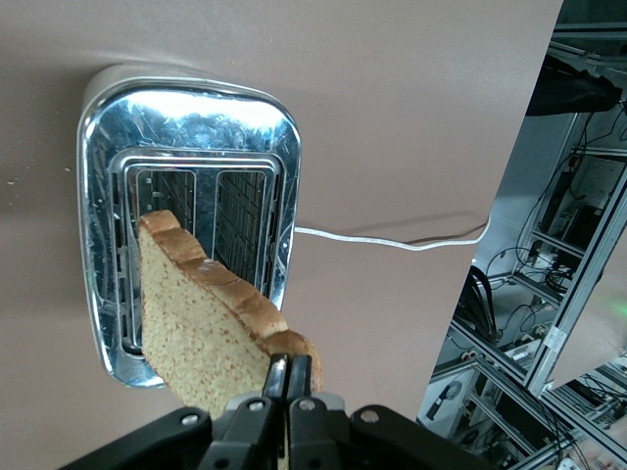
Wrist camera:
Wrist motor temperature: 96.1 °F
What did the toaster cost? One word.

Unknown

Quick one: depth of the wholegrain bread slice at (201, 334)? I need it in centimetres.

It's about 18.9 centimetres away.

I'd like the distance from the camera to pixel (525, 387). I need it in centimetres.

Depth: 148.8 centimetres.

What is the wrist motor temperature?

The wrist motor temperature is 96.1 °F.

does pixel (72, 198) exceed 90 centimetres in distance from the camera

no

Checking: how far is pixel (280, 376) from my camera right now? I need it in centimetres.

Somewhere near 13.8 centimetres.

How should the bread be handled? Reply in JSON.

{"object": "bread", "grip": "gentle", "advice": "Hold it lightly by the crust so it doesn't crush or tear"}

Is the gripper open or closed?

Closed on the bread

